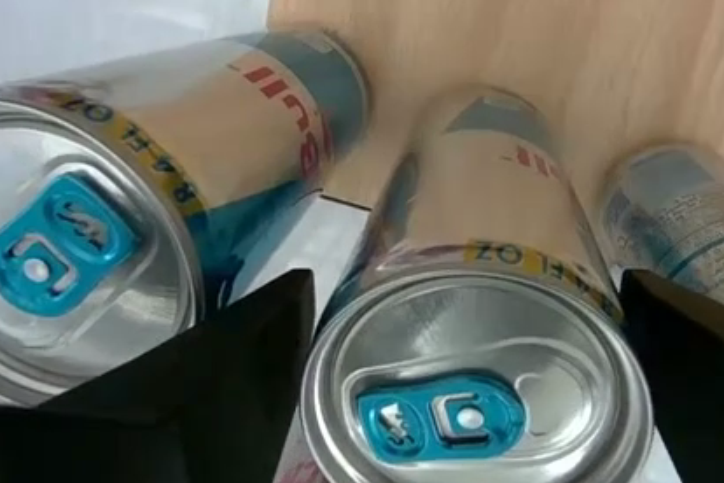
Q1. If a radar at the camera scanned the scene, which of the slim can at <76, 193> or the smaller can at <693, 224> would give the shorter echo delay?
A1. The slim can

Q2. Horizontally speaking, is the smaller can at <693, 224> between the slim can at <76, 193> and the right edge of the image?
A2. Yes

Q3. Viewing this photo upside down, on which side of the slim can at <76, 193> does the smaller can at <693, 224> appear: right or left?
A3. Left

